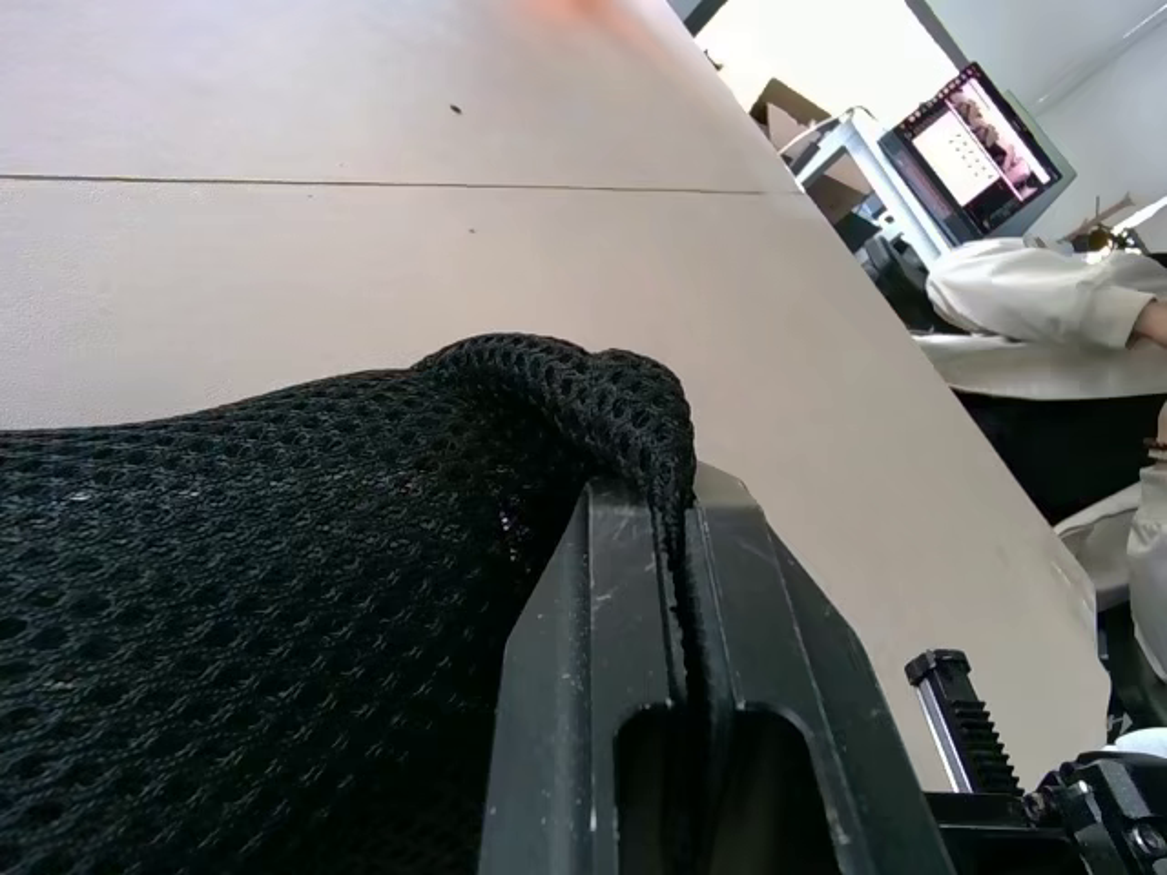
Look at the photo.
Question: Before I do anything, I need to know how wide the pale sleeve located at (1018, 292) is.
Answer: ~0.116 metres.

